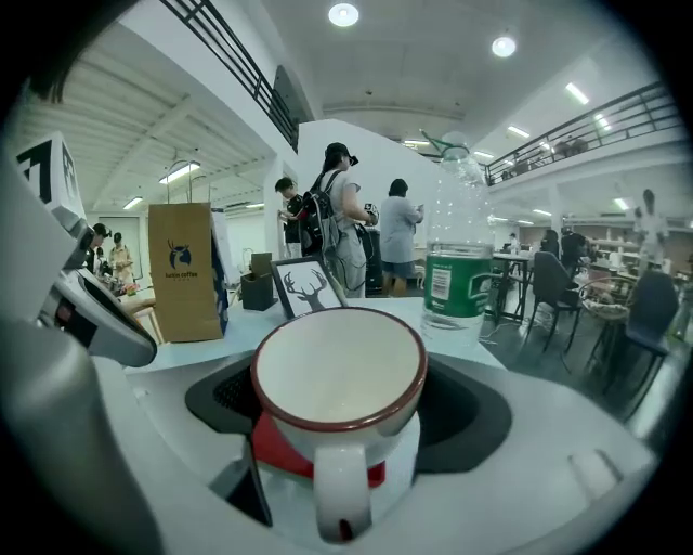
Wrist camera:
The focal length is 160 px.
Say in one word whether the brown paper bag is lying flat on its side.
No
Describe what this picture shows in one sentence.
A wide-angle view from a gripper shows a white mug in front of a table with a paper bag, a framed picture and a bottle, with people standing in a large white room behind.
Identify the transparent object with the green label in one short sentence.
It is a plastic bottle.
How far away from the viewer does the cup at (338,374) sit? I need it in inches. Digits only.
2.2
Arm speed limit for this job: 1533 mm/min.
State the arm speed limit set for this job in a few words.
1533 mm/min
